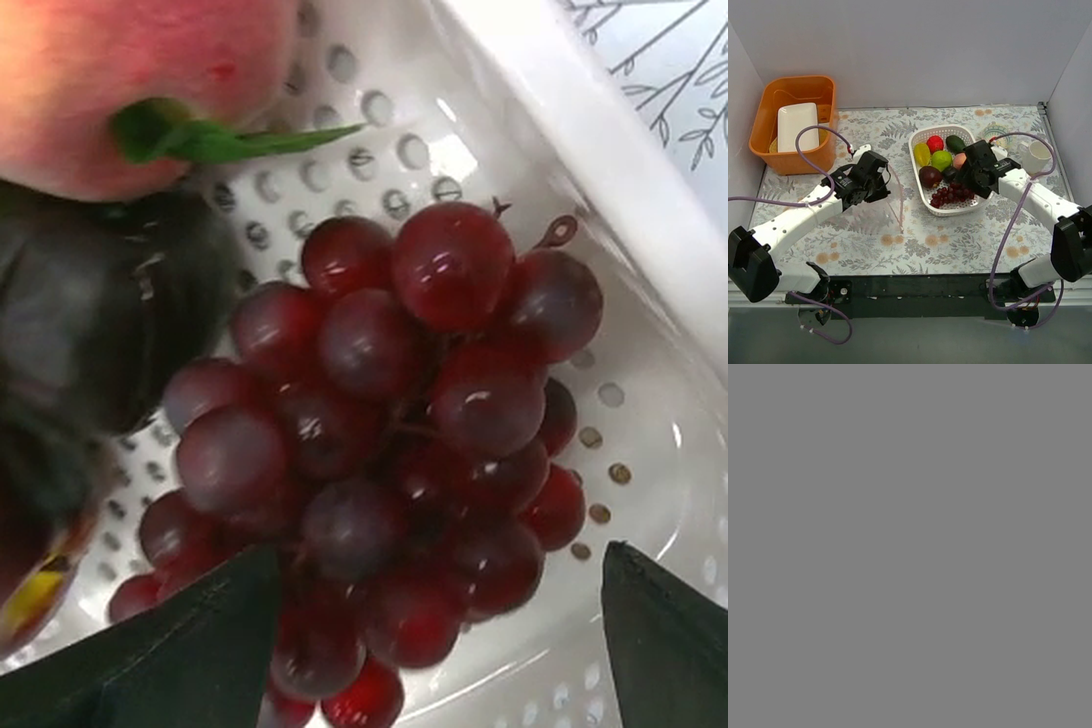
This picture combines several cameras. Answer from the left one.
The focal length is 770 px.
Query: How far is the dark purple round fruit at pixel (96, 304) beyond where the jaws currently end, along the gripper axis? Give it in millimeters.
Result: 37 mm.
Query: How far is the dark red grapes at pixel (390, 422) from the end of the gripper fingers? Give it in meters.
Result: I'd put it at 0.030 m.
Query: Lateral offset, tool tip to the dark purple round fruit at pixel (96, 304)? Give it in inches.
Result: It's 2.6 in to the left.
